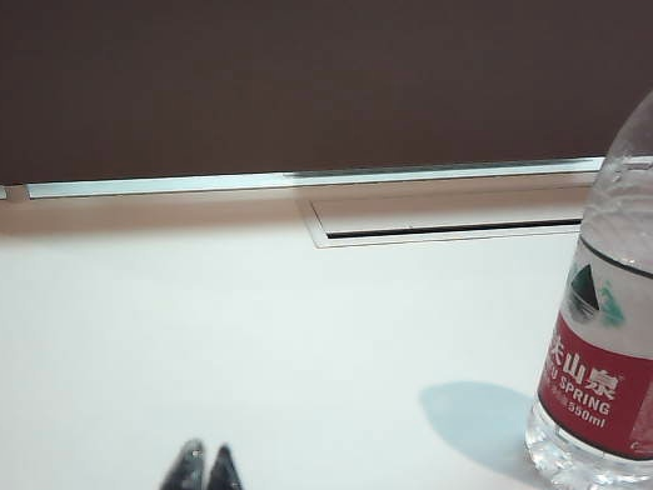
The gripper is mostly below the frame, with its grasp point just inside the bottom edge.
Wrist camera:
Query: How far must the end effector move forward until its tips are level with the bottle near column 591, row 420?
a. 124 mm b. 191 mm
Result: a. 124 mm
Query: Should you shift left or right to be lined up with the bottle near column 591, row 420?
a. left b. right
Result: b. right
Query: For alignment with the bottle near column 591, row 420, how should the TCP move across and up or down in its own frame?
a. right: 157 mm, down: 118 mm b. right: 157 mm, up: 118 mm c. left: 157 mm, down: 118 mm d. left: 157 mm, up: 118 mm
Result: a. right: 157 mm, down: 118 mm
